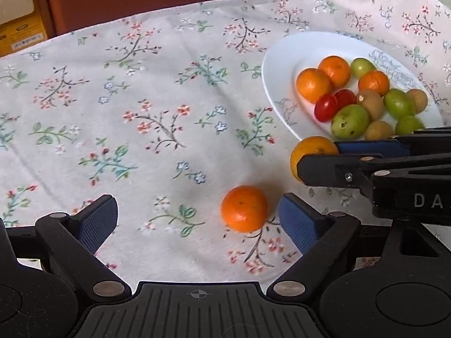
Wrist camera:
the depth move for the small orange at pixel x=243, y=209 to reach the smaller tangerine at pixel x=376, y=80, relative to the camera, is farther
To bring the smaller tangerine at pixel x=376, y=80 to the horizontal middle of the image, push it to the left.
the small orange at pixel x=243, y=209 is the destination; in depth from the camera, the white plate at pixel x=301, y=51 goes closer
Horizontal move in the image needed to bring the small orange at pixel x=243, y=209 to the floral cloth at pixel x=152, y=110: left.
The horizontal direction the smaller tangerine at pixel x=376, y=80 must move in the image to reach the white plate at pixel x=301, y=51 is left.
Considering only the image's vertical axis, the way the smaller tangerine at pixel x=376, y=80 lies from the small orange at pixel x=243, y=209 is up.
